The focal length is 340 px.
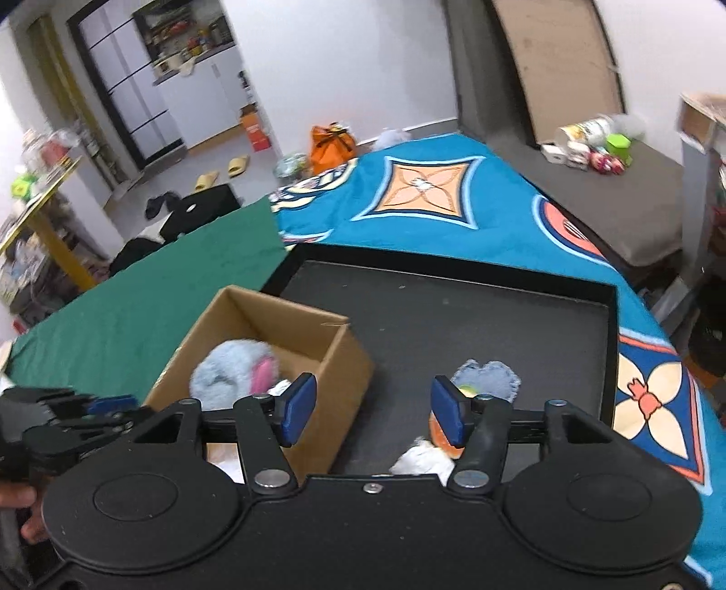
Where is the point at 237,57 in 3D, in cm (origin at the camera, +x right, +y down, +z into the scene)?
(-100.5, -178.8, 188.0)

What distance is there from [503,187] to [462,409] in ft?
1.556

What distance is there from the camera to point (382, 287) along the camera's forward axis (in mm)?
416

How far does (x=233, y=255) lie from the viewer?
0.545 metres

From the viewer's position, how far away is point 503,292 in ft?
1.187

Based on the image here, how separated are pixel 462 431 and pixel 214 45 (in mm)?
3048

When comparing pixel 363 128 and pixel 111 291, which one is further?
pixel 363 128

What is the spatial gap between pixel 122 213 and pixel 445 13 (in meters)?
2.640

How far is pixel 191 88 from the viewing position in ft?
6.347

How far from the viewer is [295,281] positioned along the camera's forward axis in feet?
1.519

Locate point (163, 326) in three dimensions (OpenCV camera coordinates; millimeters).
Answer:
(-346, 46, 478)

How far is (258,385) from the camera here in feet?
0.944

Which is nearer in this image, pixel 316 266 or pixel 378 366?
pixel 378 366

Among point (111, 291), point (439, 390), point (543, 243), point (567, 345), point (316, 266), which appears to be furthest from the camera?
point (111, 291)

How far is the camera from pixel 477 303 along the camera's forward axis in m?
0.363

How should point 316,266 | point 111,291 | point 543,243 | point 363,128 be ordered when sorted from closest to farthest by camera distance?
point 543,243
point 316,266
point 111,291
point 363,128

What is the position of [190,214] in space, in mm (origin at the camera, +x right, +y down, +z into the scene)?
(-720, -332, 1167)

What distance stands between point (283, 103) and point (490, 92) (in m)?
1.039

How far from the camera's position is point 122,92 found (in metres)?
2.009

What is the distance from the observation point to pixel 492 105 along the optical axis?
0.606 metres

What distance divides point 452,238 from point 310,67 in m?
1.244

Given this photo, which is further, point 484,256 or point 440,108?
point 440,108

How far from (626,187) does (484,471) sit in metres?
0.664
